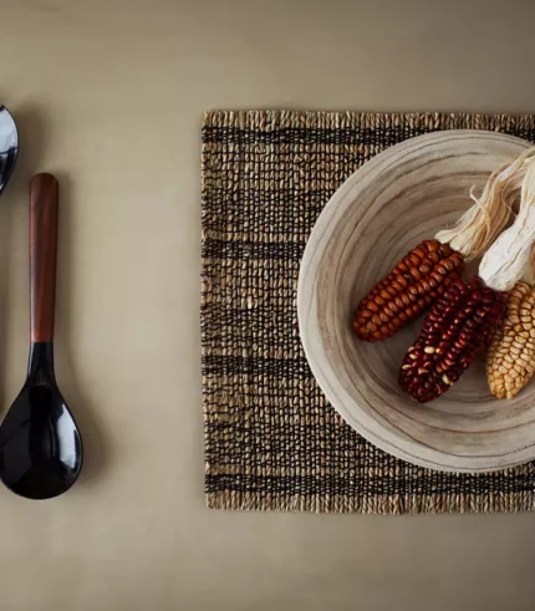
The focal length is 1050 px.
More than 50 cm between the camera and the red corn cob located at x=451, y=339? Yep
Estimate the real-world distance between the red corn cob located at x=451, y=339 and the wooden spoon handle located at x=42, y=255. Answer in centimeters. Roughly 32.6 cm
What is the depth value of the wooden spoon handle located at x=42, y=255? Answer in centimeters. Roughly 83.1 cm
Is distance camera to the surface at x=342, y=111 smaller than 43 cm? Nope
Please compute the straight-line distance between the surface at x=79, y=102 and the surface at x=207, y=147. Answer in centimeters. Roughly 11.2 cm
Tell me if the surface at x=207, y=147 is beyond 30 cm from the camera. Yep
